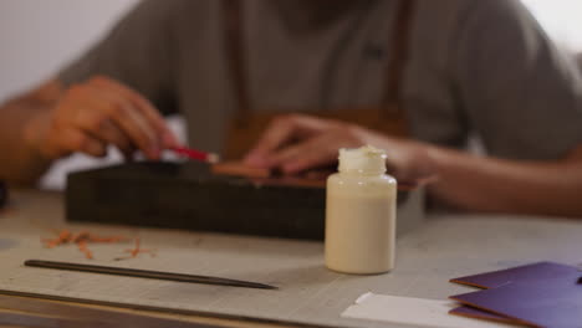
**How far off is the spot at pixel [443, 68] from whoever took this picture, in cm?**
About 113.2 cm

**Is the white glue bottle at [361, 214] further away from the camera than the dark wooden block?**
No

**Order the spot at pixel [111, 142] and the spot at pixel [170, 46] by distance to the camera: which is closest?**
The spot at pixel [111, 142]

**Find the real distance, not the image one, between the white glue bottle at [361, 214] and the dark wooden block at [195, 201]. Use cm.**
About 20.0 cm

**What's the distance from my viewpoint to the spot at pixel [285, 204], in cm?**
About 82.6 cm

